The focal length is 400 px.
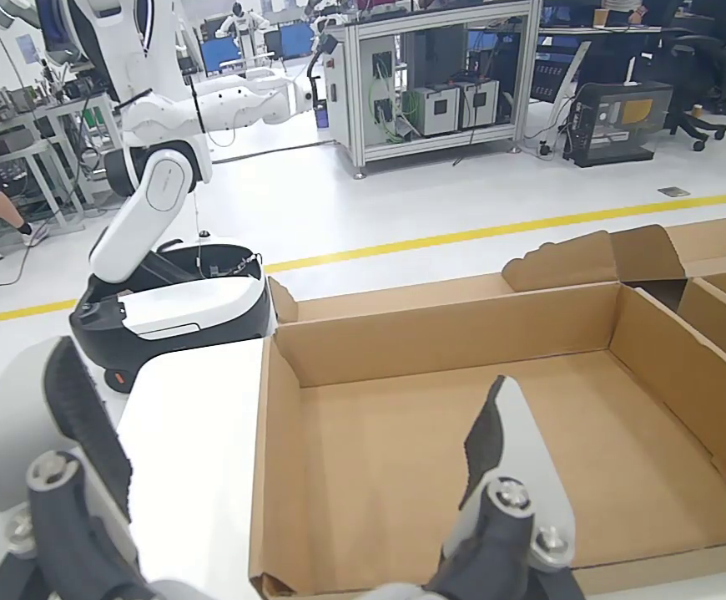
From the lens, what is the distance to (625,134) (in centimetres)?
290.4

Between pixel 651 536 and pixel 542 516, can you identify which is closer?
pixel 542 516

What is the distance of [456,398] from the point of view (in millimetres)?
364

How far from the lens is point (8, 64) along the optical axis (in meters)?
3.807

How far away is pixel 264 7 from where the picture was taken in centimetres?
481.3

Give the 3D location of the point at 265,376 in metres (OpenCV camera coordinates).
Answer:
(-0.075, 0.059, 0.301)

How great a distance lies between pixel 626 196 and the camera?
2486 mm

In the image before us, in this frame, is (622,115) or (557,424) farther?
(622,115)

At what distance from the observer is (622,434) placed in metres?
0.323

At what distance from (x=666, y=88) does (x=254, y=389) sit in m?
3.411

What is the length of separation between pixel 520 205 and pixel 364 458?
2407mm

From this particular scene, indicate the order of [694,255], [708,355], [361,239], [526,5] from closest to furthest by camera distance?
[708,355], [694,255], [361,239], [526,5]

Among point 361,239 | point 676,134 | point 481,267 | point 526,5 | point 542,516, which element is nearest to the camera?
point 542,516

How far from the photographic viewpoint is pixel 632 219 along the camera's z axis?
89.47 inches

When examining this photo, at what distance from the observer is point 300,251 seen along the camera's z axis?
222.1cm

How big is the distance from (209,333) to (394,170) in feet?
7.343

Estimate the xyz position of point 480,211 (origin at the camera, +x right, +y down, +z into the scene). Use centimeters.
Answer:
(63.6, -48.3, 244.8)

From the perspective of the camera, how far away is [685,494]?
10.95 inches

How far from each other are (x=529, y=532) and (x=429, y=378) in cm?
31.3

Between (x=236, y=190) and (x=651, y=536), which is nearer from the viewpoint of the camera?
(x=651, y=536)

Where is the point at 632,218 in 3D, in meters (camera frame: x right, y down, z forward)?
(1.331, -0.397, 2.282)

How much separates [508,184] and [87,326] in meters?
2.484

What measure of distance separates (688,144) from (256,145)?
3.400 metres
